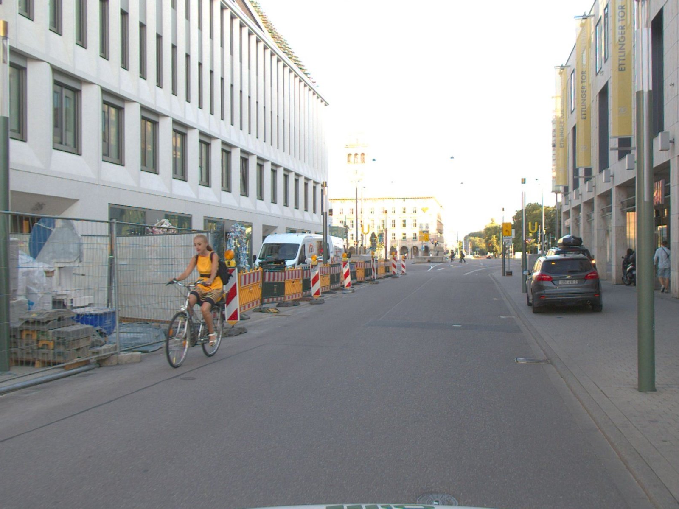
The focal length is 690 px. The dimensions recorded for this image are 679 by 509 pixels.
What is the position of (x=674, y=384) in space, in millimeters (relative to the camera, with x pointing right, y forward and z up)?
(3891, 7945, -1443)

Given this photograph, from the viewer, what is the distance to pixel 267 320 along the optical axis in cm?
1681

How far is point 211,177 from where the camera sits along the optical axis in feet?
103

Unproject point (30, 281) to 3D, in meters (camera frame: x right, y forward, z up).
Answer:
(-5.40, 12.03, -0.44)

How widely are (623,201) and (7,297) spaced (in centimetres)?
2794

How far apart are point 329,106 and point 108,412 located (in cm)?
4995

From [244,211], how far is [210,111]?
19.6 feet

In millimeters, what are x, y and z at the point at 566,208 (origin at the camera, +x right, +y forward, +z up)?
(15137, 45491, 2906)

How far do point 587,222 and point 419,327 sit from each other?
96.4ft

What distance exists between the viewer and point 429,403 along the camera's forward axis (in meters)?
7.18

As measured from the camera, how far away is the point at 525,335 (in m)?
13.7

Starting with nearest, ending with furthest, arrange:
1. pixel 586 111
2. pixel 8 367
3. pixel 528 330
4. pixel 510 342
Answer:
pixel 8 367 → pixel 510 342 → pixel 528 330 → pixel 586 111

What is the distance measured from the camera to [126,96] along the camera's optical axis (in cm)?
2319

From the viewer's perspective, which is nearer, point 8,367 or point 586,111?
point 8,367

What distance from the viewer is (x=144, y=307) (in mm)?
14935

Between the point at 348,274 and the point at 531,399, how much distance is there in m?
21.1

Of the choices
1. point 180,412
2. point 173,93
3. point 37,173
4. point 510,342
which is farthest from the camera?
point 173,93

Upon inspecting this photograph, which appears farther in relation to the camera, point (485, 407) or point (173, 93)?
point (173, 93)

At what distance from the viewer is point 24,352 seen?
9438 millimetres

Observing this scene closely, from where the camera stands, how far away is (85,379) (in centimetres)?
856

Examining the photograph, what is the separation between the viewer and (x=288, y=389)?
7.62 m

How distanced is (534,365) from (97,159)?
1619 cm

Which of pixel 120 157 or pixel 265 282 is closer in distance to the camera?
pixel 265 282
